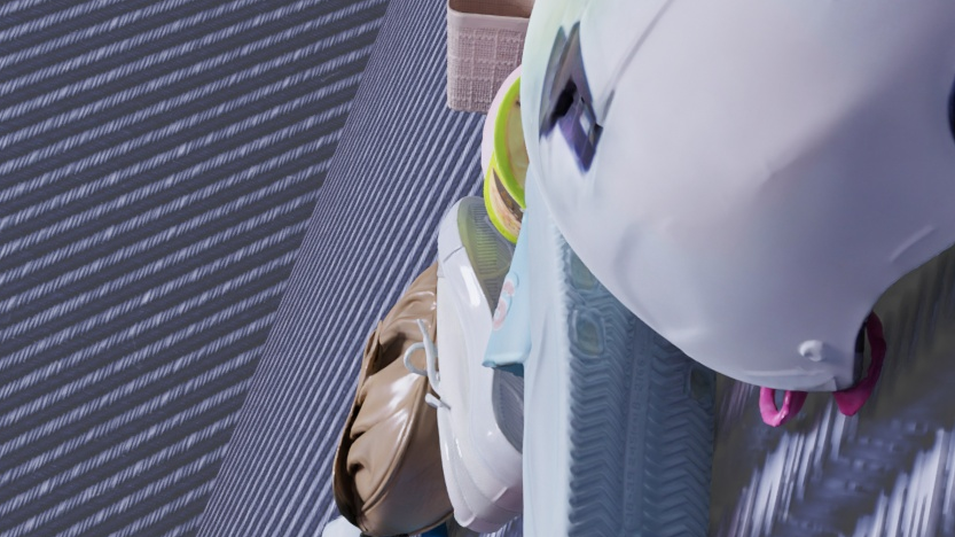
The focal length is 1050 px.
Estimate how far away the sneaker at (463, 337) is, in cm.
67.3
